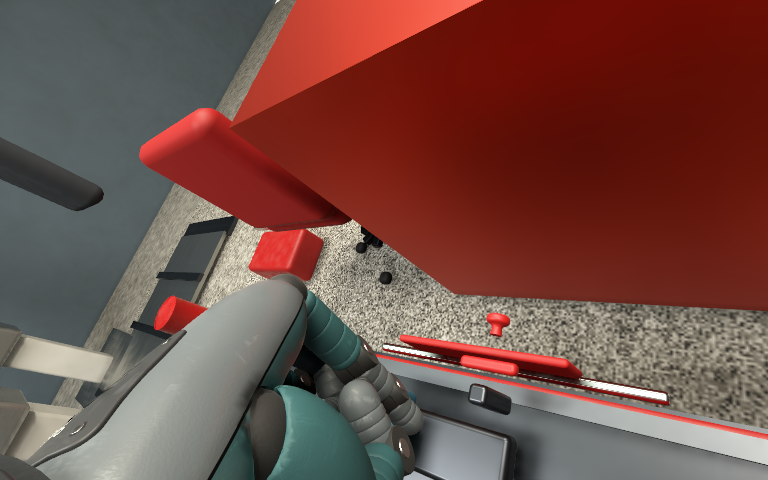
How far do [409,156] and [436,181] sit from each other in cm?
8.9

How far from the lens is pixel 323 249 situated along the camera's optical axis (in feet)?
7.004

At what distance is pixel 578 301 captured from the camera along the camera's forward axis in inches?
46.14

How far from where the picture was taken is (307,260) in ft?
6.686

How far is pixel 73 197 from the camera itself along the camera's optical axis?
1.330 meters

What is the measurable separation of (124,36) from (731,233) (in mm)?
5792

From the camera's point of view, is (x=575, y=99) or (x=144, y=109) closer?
(x=575, y=99)

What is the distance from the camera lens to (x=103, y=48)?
428.9cm

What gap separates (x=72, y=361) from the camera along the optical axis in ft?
9.779

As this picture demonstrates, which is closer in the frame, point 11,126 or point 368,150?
point 368,150

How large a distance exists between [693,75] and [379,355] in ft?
1.818

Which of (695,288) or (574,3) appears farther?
(695,288)

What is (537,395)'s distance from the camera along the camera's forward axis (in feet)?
1.121

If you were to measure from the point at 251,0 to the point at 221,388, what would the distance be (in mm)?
7028

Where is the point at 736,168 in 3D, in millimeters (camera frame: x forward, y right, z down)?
(537, 502, -102)

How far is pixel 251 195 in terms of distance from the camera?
3.770 feet

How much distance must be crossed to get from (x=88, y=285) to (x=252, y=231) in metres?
2.633

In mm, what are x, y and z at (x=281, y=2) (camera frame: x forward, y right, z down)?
(5790, -1573, -3646)

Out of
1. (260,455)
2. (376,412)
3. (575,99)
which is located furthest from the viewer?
(575,99)

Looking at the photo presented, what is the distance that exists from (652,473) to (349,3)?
2.556 feet

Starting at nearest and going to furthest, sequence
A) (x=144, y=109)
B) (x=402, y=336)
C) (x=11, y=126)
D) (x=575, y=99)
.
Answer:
(x=575, y=99) < (x=402, y=336) < (x=11, y=126) < (x=144, y=109)

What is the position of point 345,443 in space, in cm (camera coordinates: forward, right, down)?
(9.6, -1.0, 5.2)

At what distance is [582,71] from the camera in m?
0.465
